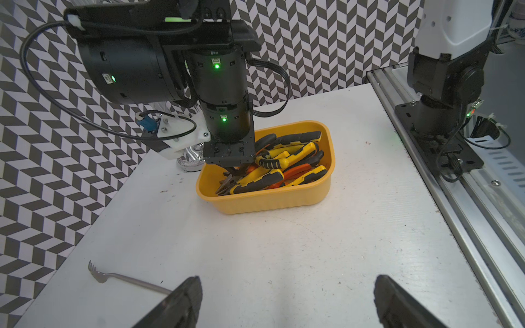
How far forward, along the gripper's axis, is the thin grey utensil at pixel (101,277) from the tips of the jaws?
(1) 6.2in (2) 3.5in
1
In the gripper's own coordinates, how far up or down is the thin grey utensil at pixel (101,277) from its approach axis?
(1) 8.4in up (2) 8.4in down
2
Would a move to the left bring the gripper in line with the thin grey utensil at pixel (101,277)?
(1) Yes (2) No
1
